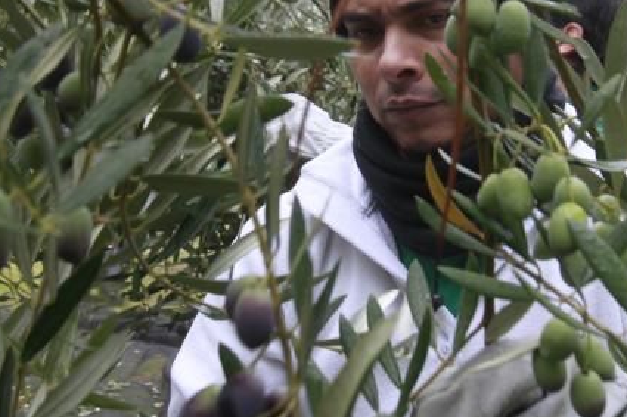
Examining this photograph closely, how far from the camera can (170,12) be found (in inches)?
19.8

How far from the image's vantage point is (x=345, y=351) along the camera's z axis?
2.08 feet

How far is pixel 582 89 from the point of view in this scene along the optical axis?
0.75 meters

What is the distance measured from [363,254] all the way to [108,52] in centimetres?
89

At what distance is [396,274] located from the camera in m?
1.42

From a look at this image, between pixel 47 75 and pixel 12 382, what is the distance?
16cm

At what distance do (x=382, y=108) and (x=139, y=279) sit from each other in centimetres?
53

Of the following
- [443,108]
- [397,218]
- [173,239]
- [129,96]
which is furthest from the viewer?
[397,218]

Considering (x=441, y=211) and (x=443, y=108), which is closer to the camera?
(x=441, y=211)

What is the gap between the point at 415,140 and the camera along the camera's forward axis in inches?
45.9

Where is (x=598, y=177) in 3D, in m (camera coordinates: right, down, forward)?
(0.18, -0.02, 0.73)

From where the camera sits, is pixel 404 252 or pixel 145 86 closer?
pixel 145 86

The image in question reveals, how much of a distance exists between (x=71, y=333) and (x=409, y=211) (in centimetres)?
66

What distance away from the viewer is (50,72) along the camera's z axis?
0.57m

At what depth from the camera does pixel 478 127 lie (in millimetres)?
680

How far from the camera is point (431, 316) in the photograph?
24.2 inches

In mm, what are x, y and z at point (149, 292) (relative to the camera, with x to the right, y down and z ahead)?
(-117, 59, 822)

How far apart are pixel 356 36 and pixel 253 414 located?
0.73 meters

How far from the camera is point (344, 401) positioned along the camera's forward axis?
0.48 meters

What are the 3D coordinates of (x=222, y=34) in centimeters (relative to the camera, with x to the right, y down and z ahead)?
(-4, -8, 52)

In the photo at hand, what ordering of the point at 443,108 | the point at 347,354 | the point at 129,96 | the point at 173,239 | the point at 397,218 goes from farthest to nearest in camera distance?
the point at 397,218 → the point at 443,108 → the point at 173,239 → the point at 347,354 → the point at 129,96

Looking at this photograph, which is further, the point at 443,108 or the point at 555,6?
the point at 443,108

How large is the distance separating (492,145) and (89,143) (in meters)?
0.32
